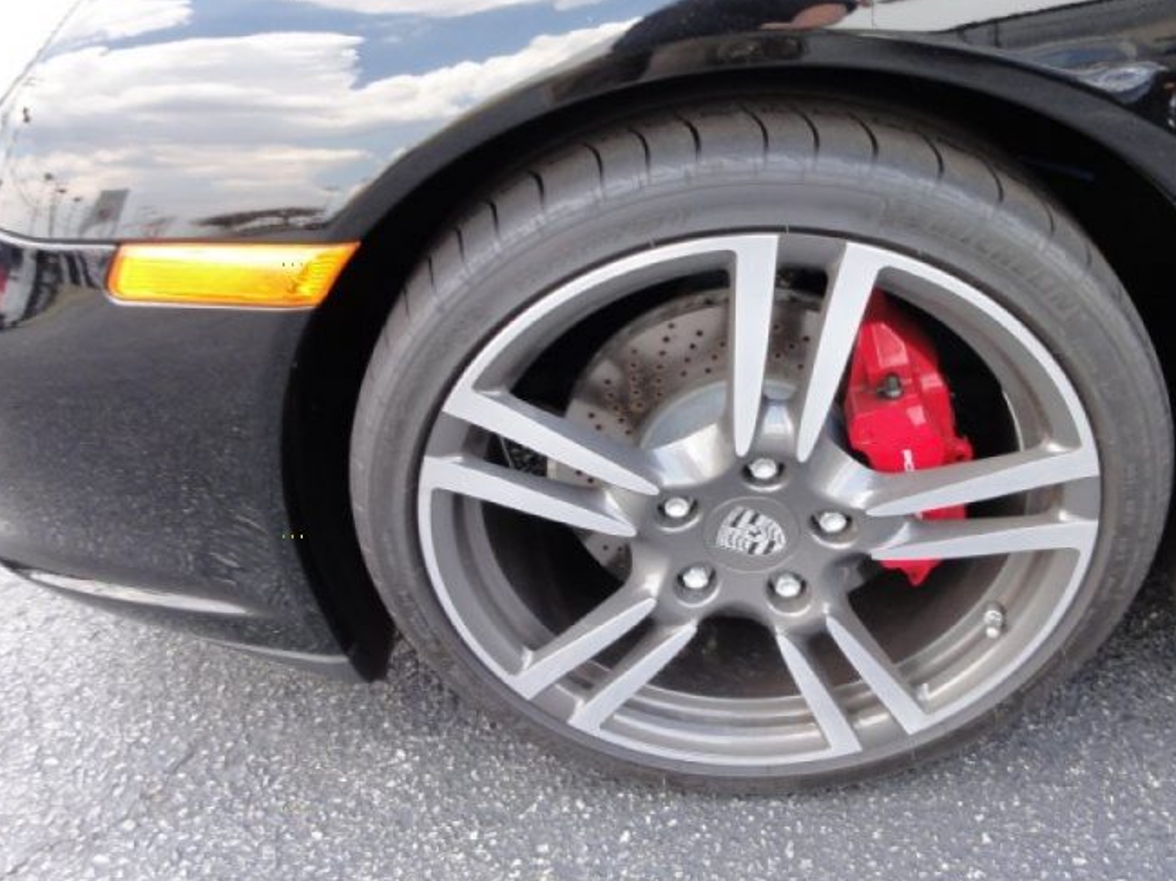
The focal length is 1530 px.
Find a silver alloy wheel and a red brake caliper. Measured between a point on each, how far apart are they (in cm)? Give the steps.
Silver alloy wheel: pixel (765, 521), depth ≈ 116.0 cm
Red brake caliper: pixel (901, 406), depth ≈ 119.3 cm
Offset in the image plane ≈ 14.0 cm
Depth offset = 119.3 − 116.0 = 3.3 cm
Total distance = √(offset in the image plane² + depth offset²) = √(14.0² + 3.3²) = 14.4 cm
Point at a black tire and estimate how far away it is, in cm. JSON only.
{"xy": [765, 191], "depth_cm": 103.1}
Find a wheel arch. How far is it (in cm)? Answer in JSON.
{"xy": [908, 82], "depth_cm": 107.9}
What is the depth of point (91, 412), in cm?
110.9
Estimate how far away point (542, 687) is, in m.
1.225
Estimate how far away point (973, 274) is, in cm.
105.0
